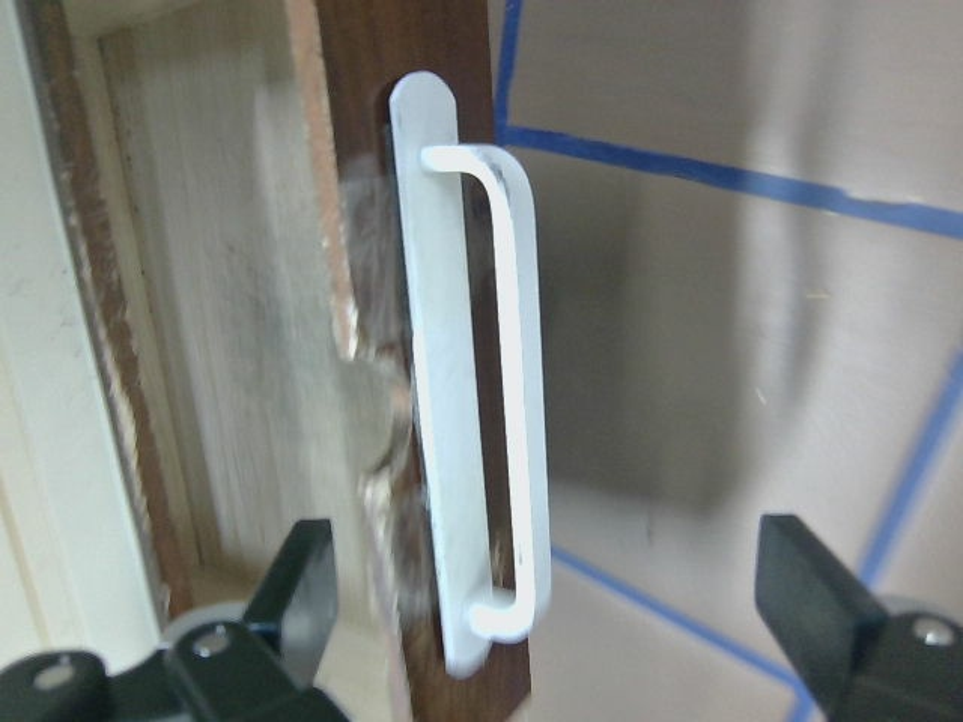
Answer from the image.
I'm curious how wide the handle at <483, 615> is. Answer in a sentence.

The estimated width of the handle at <483, 615> is 0.037 metres.

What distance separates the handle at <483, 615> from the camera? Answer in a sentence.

The camera depth at the handle at <483, 615> is 0.238 metres.

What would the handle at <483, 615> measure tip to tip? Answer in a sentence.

The actual length of the handle at <483, 615> is close to 0.159 metres.

